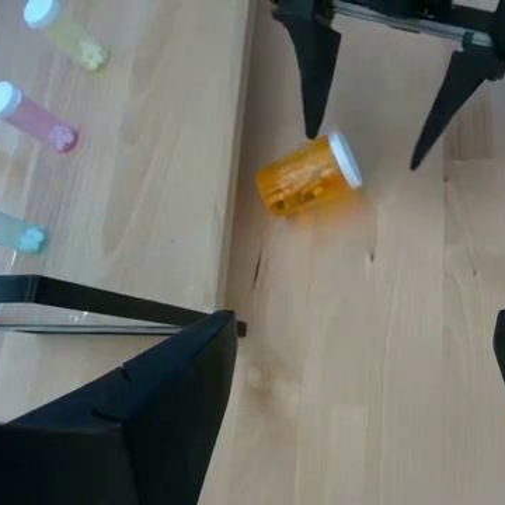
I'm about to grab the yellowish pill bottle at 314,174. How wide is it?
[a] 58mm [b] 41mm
b
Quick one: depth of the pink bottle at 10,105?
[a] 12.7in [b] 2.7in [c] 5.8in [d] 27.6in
a
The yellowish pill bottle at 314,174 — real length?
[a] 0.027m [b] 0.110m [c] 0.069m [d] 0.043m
c
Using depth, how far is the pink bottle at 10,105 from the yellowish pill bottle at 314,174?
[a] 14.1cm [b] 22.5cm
b
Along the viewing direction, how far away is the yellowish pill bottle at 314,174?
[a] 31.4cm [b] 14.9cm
a
